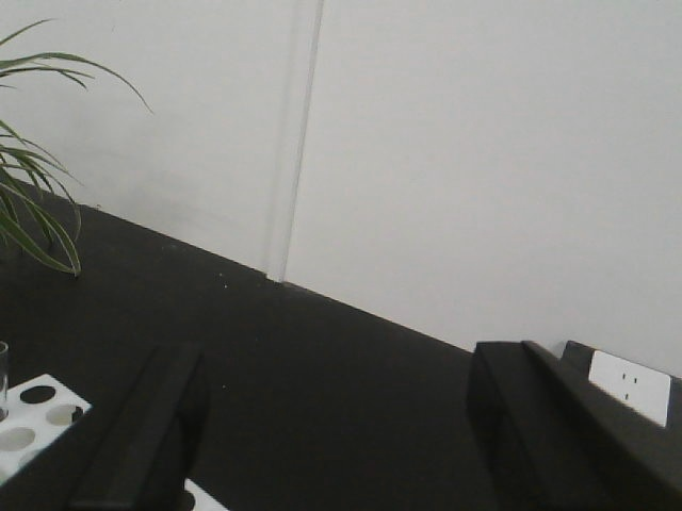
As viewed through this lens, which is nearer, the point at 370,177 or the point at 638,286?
the point at 638,286

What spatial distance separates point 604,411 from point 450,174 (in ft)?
2.052

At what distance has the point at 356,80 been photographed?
2.351 ft

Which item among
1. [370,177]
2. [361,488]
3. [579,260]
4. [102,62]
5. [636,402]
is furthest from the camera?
[102,62]

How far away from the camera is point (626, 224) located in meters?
0.613

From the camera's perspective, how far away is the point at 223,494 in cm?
44.2

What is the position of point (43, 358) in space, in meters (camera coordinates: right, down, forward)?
(-0.314, 0.128, 0.564)

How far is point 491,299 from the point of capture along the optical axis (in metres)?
0.704

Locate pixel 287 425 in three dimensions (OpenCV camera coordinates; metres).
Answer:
(-0.053, 0.189, 0.533)

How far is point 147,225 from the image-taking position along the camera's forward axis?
3.142 feet

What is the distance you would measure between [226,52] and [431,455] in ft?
2.030

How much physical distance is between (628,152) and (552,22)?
0.168 meters

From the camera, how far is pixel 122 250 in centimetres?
84.9

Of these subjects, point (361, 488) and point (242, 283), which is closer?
point (361, 488)

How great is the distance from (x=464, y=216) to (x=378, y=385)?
24.4cm

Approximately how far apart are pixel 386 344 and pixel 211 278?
0.287 meters

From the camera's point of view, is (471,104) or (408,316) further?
(408,316)

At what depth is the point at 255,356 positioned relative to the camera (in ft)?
2.086

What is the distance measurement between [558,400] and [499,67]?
608 millimetres

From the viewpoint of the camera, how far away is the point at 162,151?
0.899 m

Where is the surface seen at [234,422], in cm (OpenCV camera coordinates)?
(-10.4, 18.3, 52.4)

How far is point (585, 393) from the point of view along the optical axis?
8.9 centimetres

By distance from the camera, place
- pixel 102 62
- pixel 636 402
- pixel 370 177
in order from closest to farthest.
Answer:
1. pixel 636 402
2. pixel 370 177
3. pixel 102 62
